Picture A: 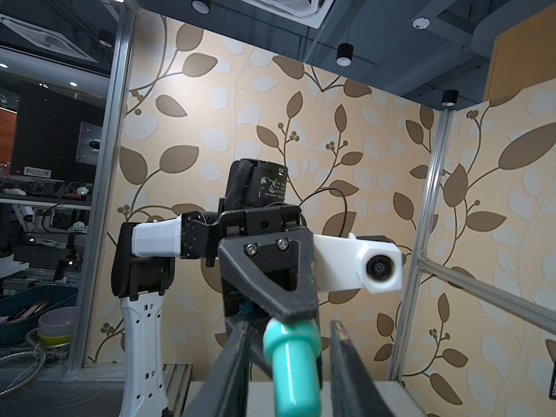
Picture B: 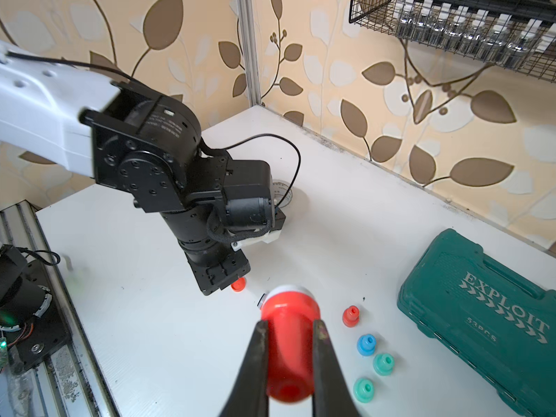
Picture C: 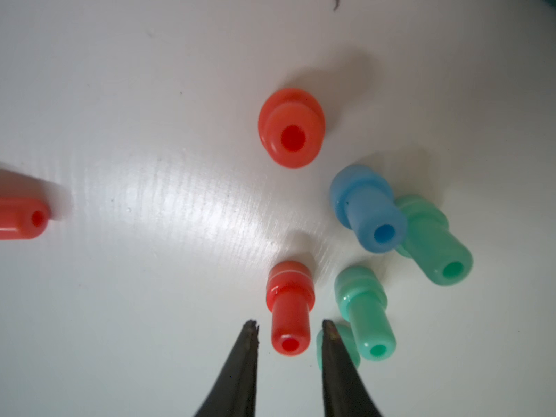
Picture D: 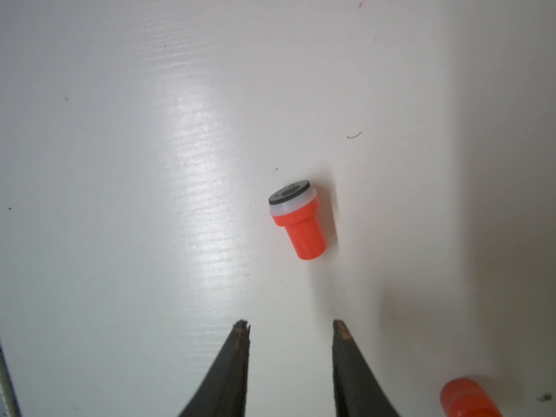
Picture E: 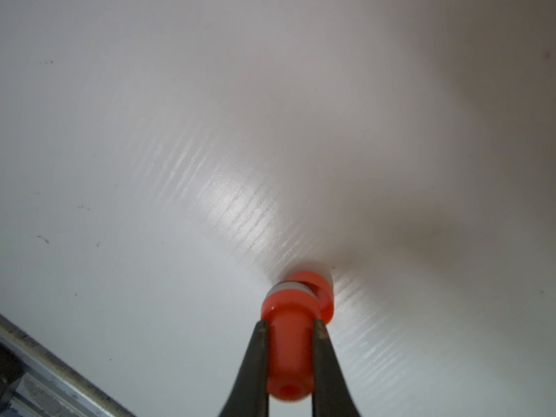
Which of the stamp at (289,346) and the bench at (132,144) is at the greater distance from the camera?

the bench

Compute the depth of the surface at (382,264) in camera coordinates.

10.6 centimetres

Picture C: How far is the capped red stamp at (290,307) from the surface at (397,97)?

9.7 centimetres

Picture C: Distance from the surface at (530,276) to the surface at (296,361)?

15.7 centimetres

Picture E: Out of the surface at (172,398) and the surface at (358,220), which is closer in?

the surface at (358,220)

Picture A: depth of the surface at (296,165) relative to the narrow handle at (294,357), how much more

64.6 centimetres

